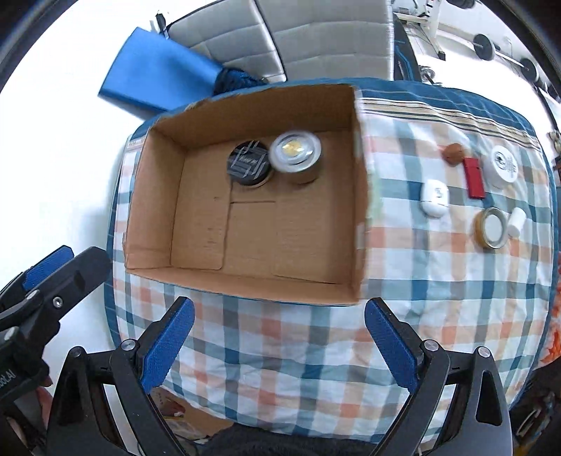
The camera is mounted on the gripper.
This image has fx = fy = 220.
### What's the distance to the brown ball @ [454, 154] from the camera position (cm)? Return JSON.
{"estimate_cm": 21.4}

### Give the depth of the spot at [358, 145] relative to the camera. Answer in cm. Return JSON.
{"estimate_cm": 21.0}

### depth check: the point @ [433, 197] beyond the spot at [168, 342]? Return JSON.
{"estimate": true}

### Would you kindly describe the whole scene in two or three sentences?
An open brown cardboard box sits on a checked cloth, with a black round item and a silver-topped round container inside it. To the right of the box, several small items are scattered on the cloth, including a red one, a brown rounded one and some white ones. Black and blue gripper fingers reach in from the bottom of the view.

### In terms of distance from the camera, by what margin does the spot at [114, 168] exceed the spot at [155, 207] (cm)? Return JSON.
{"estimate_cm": 16.4}

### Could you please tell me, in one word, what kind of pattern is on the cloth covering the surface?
Checked

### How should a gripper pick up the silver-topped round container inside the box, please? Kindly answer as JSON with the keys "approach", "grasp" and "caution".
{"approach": "from above, through the open top of the box", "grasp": "close the fingers gently on opposite sides of the container", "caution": "avoid hitting the box walls or the black round item beside it"}

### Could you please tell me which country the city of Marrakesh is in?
Morocco

